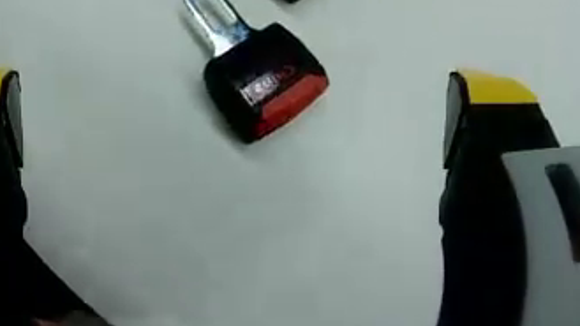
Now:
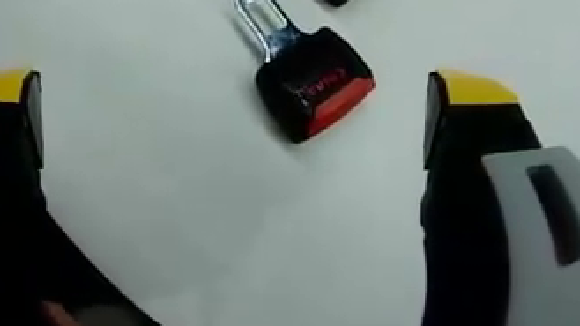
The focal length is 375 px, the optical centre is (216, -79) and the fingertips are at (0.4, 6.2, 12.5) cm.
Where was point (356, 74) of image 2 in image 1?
[308, 72]
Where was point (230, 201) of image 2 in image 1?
[182, 202]
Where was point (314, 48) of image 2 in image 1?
[264, 44]
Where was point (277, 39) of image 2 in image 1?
[226, 35]
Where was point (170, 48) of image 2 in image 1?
[121, 44]
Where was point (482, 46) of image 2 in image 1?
[454, 42]
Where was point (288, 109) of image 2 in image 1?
[237, 108]
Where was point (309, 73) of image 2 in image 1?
[258, 70]
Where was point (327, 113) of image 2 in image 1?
[276, 112]
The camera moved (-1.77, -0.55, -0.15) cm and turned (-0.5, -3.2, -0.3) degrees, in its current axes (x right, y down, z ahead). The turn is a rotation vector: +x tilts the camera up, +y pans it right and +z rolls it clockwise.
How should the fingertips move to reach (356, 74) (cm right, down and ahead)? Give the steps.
Same point in image 1: (308, 72)
Lens distortion: too large to triangulate
Depth ≈ 17.5 cm
Right of the camera ≈ 7.4 cm
Down from the camera ≈ 8.1 cm
From the fingertips = (right, down, depth) − fingertips = (7.4, 8.1, 17.5) − (0.4, 6.2, 12.5) = (7.0, 1.9, 5.0) cm
Between the fingers? no
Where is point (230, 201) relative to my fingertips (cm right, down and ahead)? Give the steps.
Same point in image 1: (182, 202)
Lens distortion: too large to triangulate
Depth ≈ 14.9 cm
Right of the camera ≈ 0.7 cm
Down from the camera ≈ 14.1 cm
From the fingertips = (right, down, depth) − fingertips = (0.7, 14.1, 14.9) − (0.4, 6.2, 12.5) = (0.3, 7.9, 2.4) cm
Between the fingers? no
